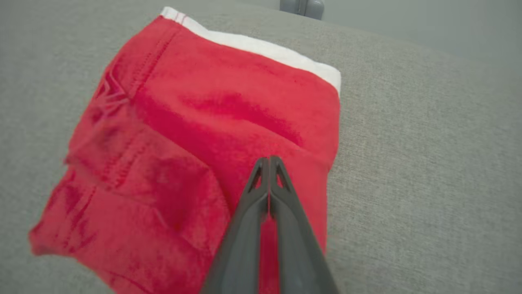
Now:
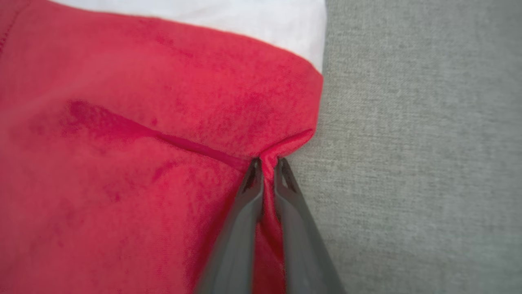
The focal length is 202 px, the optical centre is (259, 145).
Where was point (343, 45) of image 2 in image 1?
[348, 103]
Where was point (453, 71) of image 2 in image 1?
[411, 131]
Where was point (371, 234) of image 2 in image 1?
[354, 215]
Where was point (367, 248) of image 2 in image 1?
[351, 224]
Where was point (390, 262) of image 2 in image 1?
[365, 235]
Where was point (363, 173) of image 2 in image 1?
[352, 177]
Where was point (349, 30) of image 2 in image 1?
[352, 95]
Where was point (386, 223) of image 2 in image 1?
[364, 210]
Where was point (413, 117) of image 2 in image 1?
[385, 151]
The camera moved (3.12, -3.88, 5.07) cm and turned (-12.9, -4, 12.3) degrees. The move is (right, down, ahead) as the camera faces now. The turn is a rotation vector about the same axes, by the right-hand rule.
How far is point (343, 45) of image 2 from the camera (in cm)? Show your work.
Match in image 1: (348, 103)
Lens distortion: small
Corrected for the turn = (348, 103) rotated by (12.9, 4, -12.3) degrees = (357, 27)
Parallax in y = 27 − 45 = -18 px
Pixels from centre = 27 − 145 = -118 px
Depth = (focal length × move down − pixels from centre × move ahead) / parallax = (202 × (-3.88) − (-118) × 5.07) / (-18) = (-783.76 − (-598.26)) / (-18) = -185.5 / (-18) = 10.3 cm
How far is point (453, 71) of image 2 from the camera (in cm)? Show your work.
Match in image 1: (411, 131)
Lens distortion: too large to triangulate
Estimated depth ≈ 10.0 cm
